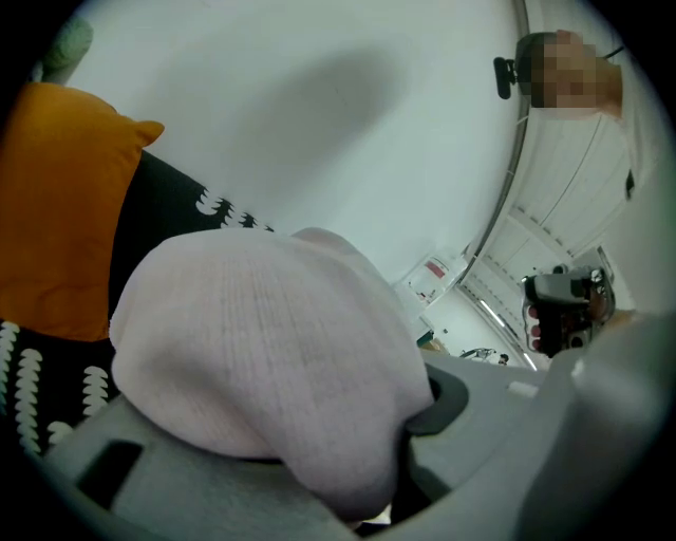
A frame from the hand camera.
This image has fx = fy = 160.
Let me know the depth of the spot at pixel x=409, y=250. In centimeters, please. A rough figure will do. 103 cm
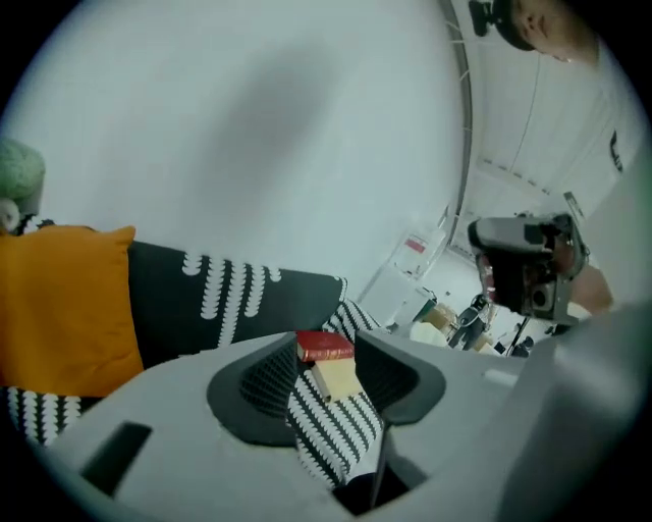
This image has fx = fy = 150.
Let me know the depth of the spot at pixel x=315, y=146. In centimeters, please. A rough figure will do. 43 cm
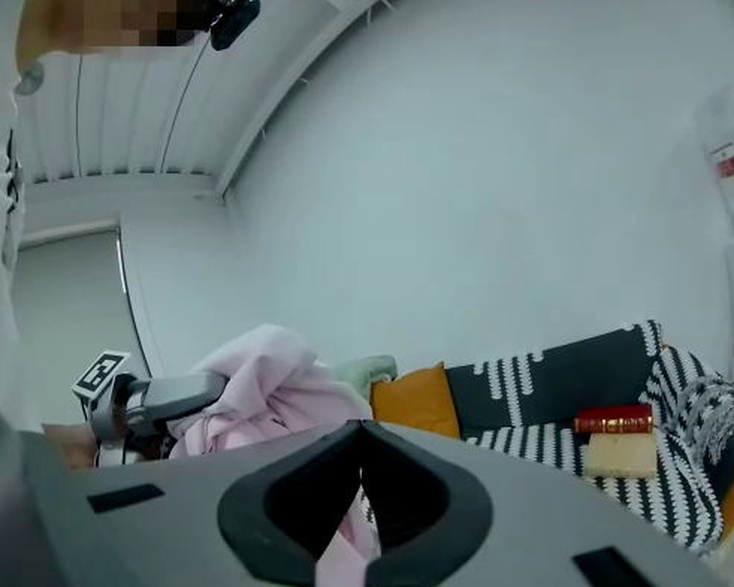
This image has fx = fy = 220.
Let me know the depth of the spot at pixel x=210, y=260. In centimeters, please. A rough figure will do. 173 cm
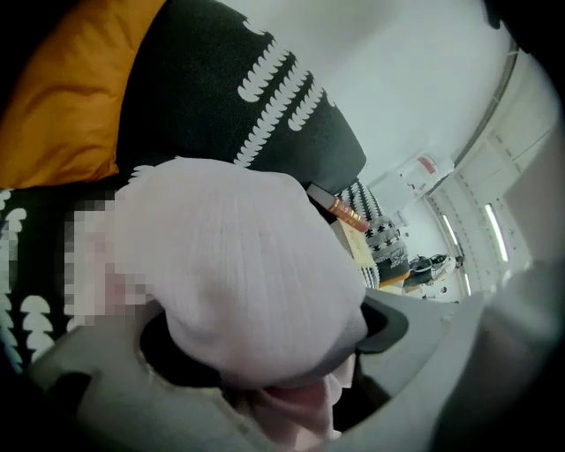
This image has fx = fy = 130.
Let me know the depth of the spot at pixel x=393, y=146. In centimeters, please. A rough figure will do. 63 cm
